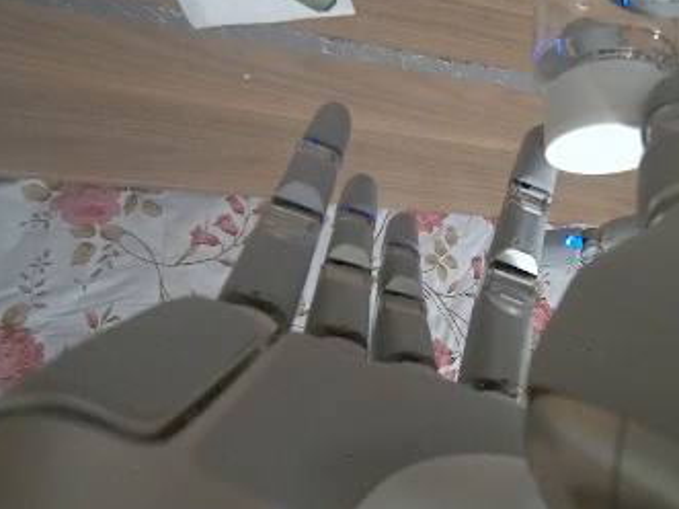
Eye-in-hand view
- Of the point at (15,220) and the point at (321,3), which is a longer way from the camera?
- the point at (15,220)
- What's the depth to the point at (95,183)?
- 561 millimetres
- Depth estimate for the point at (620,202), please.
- 549 millimetres
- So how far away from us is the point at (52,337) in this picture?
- 539 millimetres
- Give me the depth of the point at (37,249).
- 558 millimetres
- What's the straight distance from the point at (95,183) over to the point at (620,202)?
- 623 millimetres
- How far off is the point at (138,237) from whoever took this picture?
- 568 millimetres
